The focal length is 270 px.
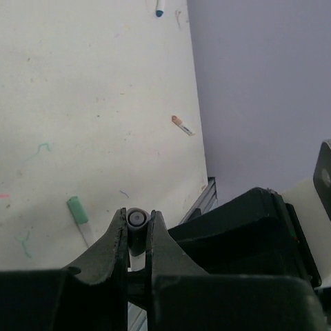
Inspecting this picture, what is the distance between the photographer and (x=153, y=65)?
1.619ft

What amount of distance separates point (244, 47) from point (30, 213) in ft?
2.238

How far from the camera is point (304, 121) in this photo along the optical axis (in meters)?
0.710

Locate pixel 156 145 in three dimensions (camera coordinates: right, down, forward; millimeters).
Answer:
(-17, -35, 488)

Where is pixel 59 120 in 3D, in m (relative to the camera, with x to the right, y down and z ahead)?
(-0.110, -0.046, 0.276)

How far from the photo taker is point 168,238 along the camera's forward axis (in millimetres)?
100

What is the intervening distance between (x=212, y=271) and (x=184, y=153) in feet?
1.567

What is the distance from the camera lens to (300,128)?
0.718m

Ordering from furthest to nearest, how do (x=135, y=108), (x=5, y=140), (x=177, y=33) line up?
(x=177, y=33)
(x=135, y=108)
(x=5, y=140)

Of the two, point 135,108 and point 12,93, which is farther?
point 135,108

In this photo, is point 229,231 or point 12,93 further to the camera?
point 12,93

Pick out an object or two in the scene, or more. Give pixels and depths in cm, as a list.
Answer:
- small green cap (76, 207): 28.5 cm

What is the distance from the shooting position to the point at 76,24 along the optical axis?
12.02 inches

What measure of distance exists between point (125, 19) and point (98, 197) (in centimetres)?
27.3

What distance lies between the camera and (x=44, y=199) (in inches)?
9.96

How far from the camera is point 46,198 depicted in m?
0.255

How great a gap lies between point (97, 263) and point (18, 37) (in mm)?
240

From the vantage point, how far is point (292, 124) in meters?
0.722
